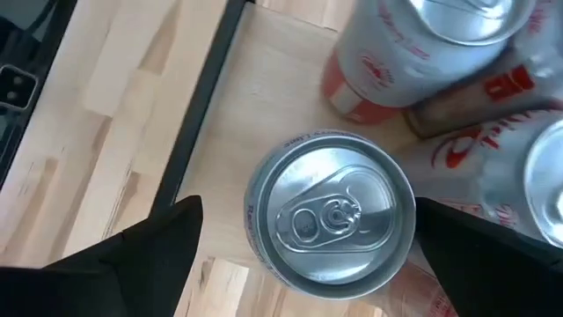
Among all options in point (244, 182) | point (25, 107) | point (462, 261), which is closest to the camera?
point (462, 261)

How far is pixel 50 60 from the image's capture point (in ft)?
1.172

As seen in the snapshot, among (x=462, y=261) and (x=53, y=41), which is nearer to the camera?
(x=462, y=261)

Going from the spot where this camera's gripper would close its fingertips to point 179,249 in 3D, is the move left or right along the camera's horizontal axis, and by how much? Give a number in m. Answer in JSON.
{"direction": "left", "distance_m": 0.043}

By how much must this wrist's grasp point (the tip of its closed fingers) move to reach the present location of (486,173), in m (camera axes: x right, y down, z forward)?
(0.069, -0.013, 0.004)

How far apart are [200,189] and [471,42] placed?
18.4cm

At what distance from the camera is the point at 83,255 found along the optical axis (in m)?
0.062

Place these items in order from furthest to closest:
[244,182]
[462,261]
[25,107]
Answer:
[25,107], [244,182], [462,261]

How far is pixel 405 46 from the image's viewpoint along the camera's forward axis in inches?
4.52

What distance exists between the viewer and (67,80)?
0.355m

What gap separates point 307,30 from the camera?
227mm

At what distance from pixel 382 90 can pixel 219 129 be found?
0.402 ft

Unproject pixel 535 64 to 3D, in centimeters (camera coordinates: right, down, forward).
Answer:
(10.2, -3.9, 11.6)

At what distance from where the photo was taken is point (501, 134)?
4.54 inches

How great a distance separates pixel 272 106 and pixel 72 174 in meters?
0.287

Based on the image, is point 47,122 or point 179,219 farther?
point 47,122

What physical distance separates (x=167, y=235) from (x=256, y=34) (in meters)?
0.188

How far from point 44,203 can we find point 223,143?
28.2 centimetres

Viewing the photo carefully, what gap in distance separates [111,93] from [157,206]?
0.255 m

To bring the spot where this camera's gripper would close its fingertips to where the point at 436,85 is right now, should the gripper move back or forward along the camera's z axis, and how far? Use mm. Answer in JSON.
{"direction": "forward", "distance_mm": 23}

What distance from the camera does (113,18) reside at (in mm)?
365

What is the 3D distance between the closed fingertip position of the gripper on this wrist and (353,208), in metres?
0.017

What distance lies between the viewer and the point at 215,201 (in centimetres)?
21.3

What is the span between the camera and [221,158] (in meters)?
0.215

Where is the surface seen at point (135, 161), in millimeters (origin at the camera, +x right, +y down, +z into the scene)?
(-187, 4, 351)

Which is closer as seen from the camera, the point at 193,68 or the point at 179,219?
the point at 179,219

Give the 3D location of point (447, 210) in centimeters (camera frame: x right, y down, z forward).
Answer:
(5.1, 1.7, 9.1)
